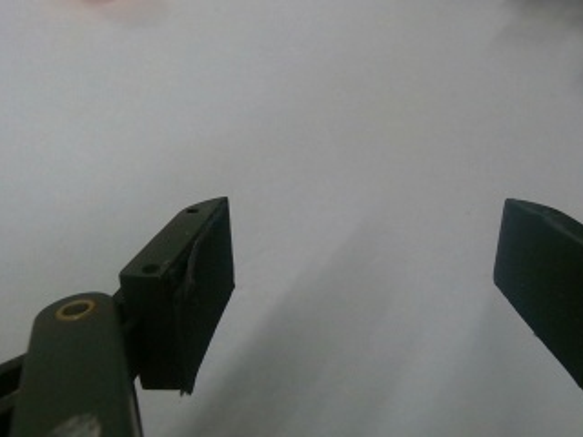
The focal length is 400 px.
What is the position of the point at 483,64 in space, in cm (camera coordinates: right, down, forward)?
(11.6, -9.3, 22.9)

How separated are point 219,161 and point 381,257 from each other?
0.082 metres

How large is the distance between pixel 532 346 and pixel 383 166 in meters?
0.094

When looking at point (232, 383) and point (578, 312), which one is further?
point (232, 383)

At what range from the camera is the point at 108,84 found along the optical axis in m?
0.199

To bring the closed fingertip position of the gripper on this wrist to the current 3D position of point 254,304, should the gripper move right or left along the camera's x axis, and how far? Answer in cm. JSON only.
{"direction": "left", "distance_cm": 3.2}

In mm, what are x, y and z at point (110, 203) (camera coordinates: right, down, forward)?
(-71, -6, 163)

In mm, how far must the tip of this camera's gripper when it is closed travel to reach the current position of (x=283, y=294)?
48

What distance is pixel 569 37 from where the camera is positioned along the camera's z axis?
25.5 centimetres

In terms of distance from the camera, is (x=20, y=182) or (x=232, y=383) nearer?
(x=232, y=383)

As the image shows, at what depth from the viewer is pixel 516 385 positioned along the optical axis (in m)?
0.128

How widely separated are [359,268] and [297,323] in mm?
32

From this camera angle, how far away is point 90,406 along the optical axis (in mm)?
49

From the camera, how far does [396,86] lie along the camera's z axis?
0.694 feet

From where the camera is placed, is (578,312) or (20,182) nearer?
(578,312)

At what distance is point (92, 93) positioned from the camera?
196mm

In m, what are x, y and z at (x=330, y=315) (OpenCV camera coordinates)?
(0.014, 0.035, 0.140)

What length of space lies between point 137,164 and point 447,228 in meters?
0.134

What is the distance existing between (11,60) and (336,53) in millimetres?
165

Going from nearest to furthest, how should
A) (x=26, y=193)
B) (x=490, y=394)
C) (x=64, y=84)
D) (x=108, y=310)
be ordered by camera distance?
1. (x=108, y=310)
2. (x=490, y=394)
3. (x=26, y=193)
4. (x=64, y=84)

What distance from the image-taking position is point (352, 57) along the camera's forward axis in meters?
0.224

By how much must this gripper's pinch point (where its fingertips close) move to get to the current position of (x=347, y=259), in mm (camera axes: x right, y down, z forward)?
(3, 14, 42)

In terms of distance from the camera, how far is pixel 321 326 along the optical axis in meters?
0.138

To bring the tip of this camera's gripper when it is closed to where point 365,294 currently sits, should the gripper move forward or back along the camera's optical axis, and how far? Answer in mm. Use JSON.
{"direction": "forward", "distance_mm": 35}

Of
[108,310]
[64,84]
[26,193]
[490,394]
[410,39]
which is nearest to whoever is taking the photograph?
[108,310]

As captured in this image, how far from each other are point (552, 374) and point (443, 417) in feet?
0.145

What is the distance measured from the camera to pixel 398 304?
0.143m
